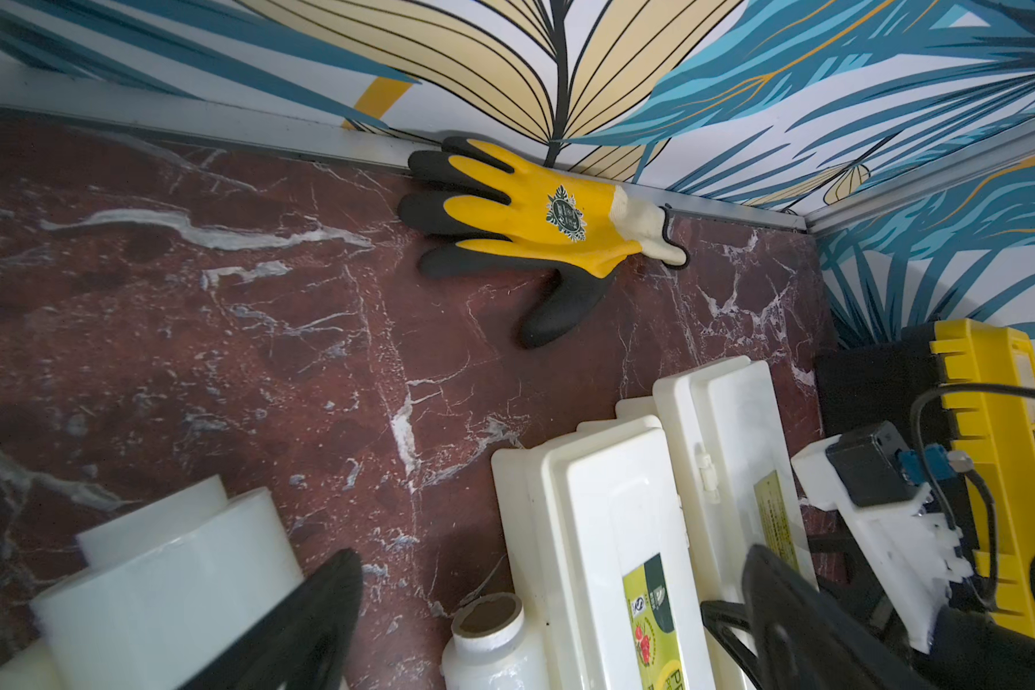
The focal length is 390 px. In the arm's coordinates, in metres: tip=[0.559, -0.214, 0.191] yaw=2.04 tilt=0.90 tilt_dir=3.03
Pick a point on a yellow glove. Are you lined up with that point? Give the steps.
Yellow glove: at (536, 208)
Where the gripper would land if lowered straight down: (391, 496)
Error right in the picture: about 0.080 m
Error up in the picture: about 0.188 m
Picture right, in the arm's axes = (cos(yaw), sin(yaw)) = (cos(2.04), sin(2.04)) = (-0.452, 0.892)
Picture up, in the arm's axes = (-sin(yaw), cos(yaw)) = (-0.892, -0.452)
Move = error right * picture right + error up * picture up = 0.080 * (-0.452, 0.892) + 0.188 * (-0.892, -0.452) = (-0.204, -0.014) m
New position = tip + move = (0.559, -0.214) + (-0.204, -0.014) = (0.355, -0.228) m
Length of the move = sqrt((-0.204)^2 + (-0.014)^2) = 0.204 m
Lined up (within 0.02 m)? 0.204 >= 0.02, so no
